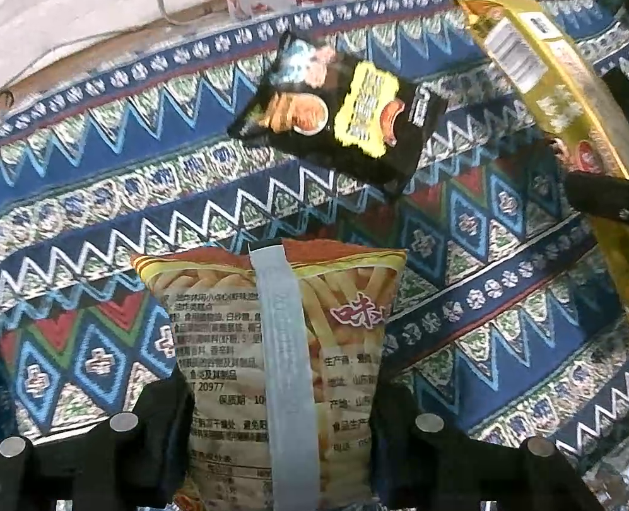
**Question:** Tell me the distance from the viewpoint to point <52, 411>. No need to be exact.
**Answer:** 0.14 m

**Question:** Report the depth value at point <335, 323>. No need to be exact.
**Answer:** 0.09 m

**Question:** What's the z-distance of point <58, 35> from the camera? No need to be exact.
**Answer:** 0.59 m

